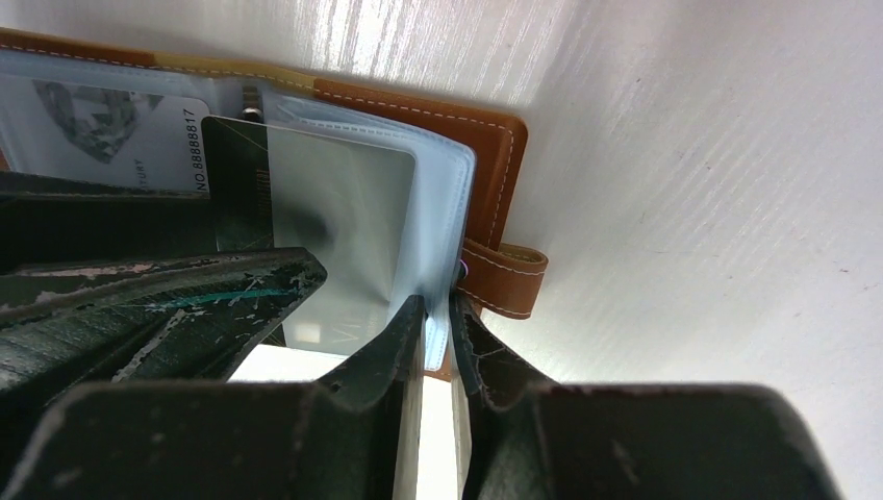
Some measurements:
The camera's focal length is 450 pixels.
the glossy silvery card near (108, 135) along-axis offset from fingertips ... 1.9 centimeters
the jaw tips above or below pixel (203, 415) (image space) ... above
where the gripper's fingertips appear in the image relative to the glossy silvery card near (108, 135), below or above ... below
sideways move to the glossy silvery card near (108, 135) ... left by 8.8 centimeters
